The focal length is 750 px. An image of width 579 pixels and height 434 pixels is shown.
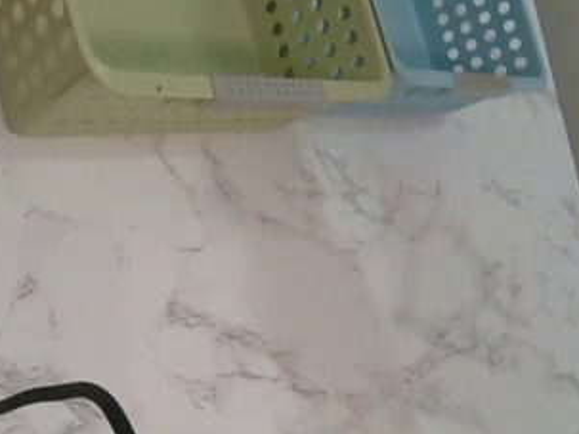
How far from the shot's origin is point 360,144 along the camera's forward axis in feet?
1.825

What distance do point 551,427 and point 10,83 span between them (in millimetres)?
514

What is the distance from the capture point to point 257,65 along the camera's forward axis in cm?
49.0

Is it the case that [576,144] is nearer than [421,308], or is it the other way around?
[421,308]

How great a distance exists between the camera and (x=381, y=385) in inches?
19.42

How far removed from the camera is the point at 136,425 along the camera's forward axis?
34.7 centimetres

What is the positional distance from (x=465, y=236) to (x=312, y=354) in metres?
0.222

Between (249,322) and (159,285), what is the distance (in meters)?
0.065

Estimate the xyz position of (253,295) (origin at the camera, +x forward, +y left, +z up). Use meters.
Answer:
(0.432, 0.021, -0.045)

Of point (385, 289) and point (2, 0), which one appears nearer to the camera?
point (2, 0)

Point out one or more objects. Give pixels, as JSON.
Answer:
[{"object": "black strand", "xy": [73, 390]}]

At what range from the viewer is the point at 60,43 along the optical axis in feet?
0.976

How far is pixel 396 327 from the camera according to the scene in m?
0.523

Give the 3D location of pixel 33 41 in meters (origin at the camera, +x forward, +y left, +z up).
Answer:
(0.316, 0.110, 0.076)

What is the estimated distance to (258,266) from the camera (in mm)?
443

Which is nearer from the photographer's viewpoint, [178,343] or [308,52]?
[178,343]

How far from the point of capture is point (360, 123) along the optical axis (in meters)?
0.563

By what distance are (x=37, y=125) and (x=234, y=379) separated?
17.0 centimetres
